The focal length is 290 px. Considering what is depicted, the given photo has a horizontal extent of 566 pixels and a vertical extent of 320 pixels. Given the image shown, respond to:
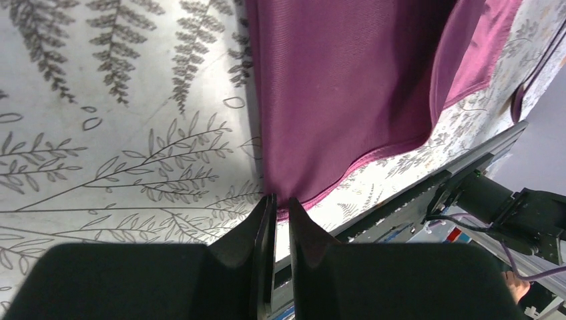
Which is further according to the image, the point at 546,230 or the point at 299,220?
the point at 546,230

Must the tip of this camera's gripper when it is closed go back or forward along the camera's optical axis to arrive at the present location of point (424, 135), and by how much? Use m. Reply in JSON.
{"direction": "forward", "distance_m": 0.069}

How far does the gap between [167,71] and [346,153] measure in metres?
0.119

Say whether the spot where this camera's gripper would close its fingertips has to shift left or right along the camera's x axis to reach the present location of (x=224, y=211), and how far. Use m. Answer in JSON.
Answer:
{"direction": "left", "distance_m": 0.026}

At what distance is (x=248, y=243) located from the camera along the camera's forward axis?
8.4cm

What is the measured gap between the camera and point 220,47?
0.092 meters

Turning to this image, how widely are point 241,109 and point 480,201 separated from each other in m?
0.449

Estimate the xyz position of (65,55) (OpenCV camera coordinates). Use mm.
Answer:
(-53, -26, 68)

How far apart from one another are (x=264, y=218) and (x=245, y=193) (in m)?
0.033

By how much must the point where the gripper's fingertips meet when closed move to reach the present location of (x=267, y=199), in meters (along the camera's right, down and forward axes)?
(-0.006, -0.002, -0.012)

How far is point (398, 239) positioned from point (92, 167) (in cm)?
39.5

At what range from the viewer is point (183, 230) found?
0.415 feet

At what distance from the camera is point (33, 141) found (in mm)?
73

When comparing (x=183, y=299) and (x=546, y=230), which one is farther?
(x=546, y=230)

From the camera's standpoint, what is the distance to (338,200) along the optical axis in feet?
0.699

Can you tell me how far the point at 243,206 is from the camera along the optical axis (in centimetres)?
14.4

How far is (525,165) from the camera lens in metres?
0.655

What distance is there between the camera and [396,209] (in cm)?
32.8

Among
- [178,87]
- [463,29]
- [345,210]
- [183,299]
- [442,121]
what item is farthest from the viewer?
[442,121]

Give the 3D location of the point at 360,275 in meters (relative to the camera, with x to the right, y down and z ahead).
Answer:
(0.009, 0.013, 0.032)

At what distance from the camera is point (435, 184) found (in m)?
0.377

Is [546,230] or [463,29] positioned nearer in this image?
[463,29]

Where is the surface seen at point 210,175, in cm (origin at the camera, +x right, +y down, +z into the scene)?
(-3.1, 0.5, 11.9)

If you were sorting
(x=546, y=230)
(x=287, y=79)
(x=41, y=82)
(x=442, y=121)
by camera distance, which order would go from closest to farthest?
(x=41, y=82) < (x=287, y=79) < (x=442, y=121) < (x=546, y=230)

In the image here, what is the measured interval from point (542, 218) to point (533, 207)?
0.019m

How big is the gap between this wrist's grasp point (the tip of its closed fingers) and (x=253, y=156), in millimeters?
32

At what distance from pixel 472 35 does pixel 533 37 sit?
0.597 ft
